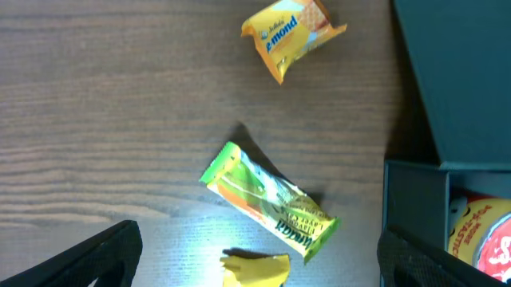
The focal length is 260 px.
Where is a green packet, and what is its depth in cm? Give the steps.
Position in the image: (267, 198)
Edge pixels: (215, 159), (324, 242)
Apparent size = √((324 - 215)² + (242 - 159)²) = 137 px
Physical size ≈ 11.7 cm
Distance from the camera = focal length · physical size / apparent size = 260 · 11.7 / 137 = 22.2 cm
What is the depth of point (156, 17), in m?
0.247
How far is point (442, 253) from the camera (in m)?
0.069
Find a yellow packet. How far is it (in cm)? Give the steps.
Position in the image: (263, 272)
Edge pixels: (225, 272), (289, 270)
Apparent size = √((289 - 225)² + (272 - 270)²) = 64 px
Physical size ≈ 5.9 cm
Distance from the camera = focal length · physical size / apparent size = 260 · 5.9 / 64 = 24.0 cm
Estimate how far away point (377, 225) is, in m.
0.244
